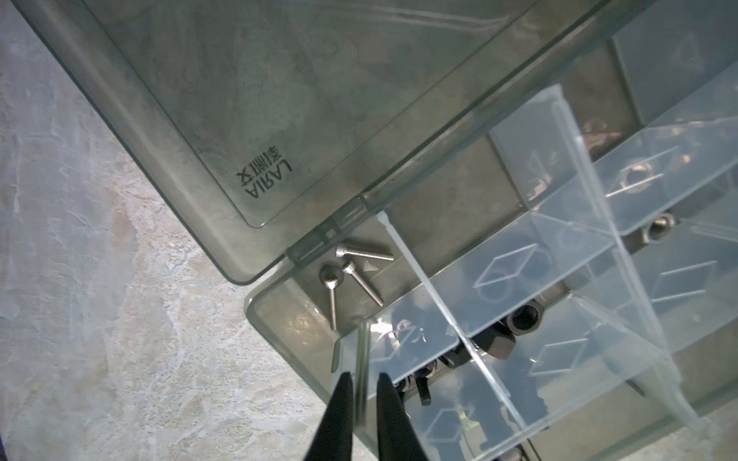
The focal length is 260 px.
So how far away from us is the thin silver screw at (333, 304) in this picture?
A) 51.2 cm
B) 28.9 cm
C) 16.4 cm
D) 9.2 cm
C)
What's the lateral misalignment of the silver nut at (659, 232) relative to the jaws?
A) left: 17.7 cm
B) right: 17.7 cm
B)
What left-right shift would put the TCP in line with the thin silver screw at (333, 304)?
A) left: 2.0 cm
B) right: 2.0 cm
A)
how far forward must the claw go to be level with the silver nut at (659, 232)
A) 4.0 cm
B) 7.7 cm
B)
